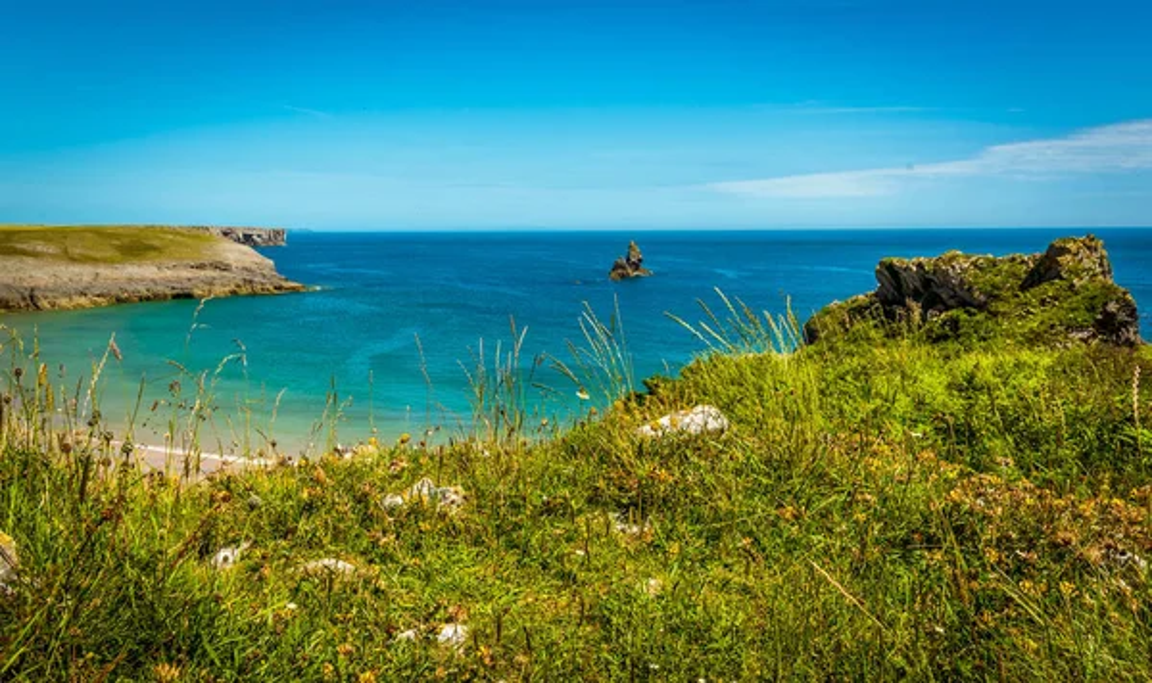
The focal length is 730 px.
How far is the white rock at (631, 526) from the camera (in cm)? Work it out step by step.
Edges: (609, 515), (649, 531)
Real size ~ 31.7 cm
Apparent size = sqrt((649 - 609)**2 + (531 - 515)**2) = 43 px
Distance from the camera = focal length * real size / apparent size = 730 * 31.7 / 43 = 538.2 cm
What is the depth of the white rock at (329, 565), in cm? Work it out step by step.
Edges: (302, 565), (356, 569)
Real size ~ 32.6 cm
Apparent size = sqrt((356 - 302)**2 + (569 - 565)**2) = 54 px
Distance from the camera = focal length * real size / apparent size = 730 * 32.6 / 54 = 440.7 cm
